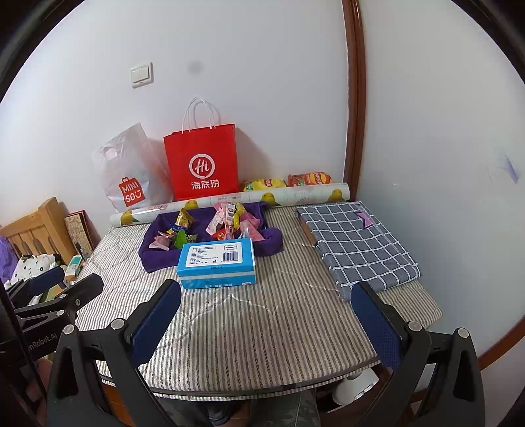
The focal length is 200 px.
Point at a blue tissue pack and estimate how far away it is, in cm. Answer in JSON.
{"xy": [223, 263], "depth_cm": 37.7}
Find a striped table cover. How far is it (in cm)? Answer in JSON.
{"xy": [283, 334], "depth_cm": 30.8}
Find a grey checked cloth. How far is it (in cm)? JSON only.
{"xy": [358, 249], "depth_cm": 44.7}
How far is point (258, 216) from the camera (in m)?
0.587
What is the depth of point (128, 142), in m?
0.478
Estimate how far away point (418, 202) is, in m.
0.475
